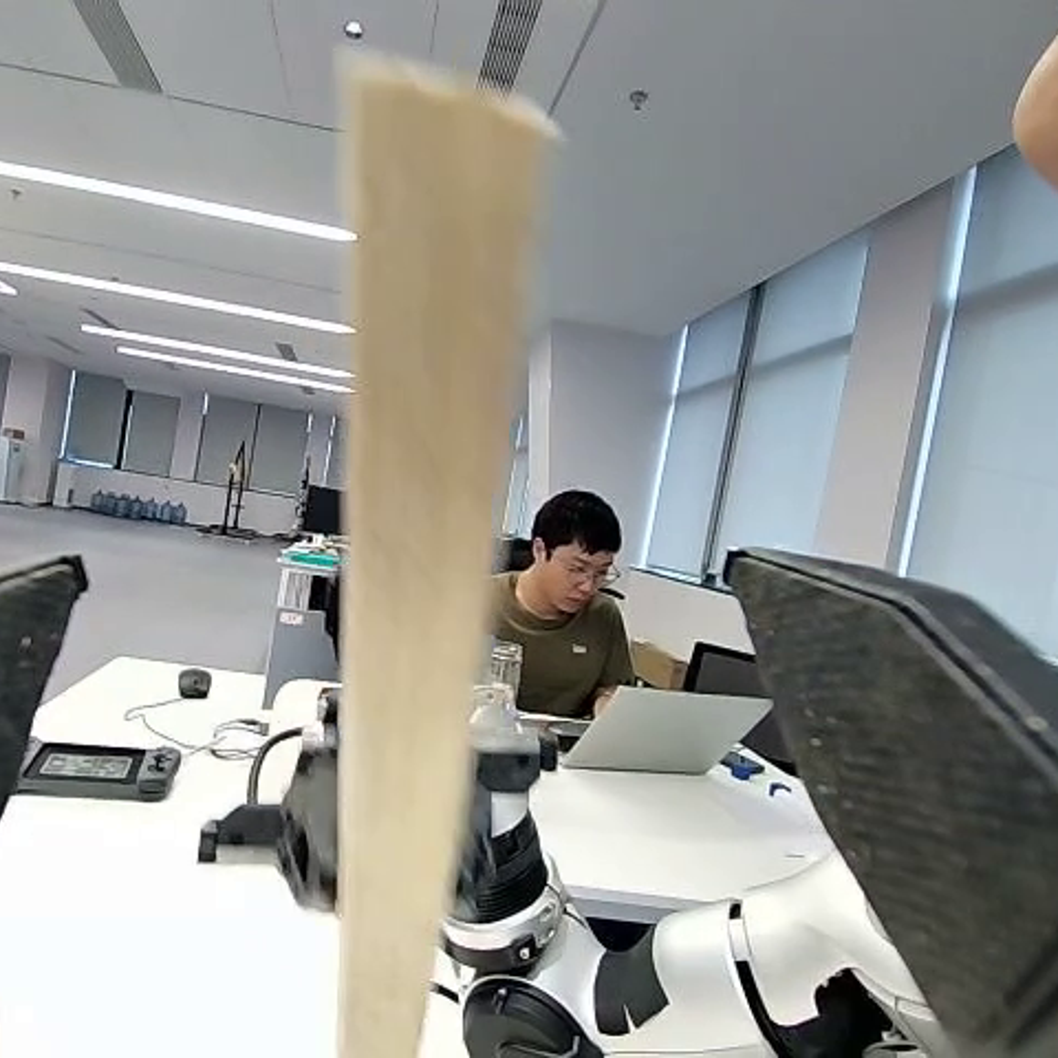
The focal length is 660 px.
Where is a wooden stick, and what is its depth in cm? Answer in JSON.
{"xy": [444, 155], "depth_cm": 7.0}
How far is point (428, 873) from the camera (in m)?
0.11
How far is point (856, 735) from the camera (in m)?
0.08
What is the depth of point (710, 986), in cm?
38.3
